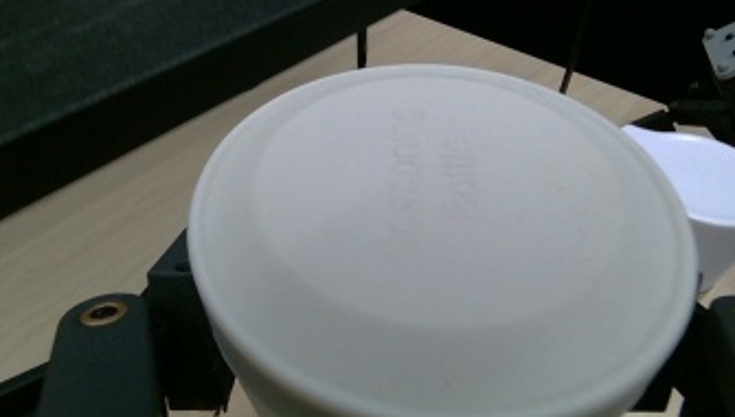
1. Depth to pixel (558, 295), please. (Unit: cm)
6.7
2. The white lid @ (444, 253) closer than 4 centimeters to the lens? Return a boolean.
False
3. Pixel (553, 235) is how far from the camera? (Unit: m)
0.073
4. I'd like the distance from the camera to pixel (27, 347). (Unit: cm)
26.2
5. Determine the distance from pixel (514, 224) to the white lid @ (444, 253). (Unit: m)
0.013
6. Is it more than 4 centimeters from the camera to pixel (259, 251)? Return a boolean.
True
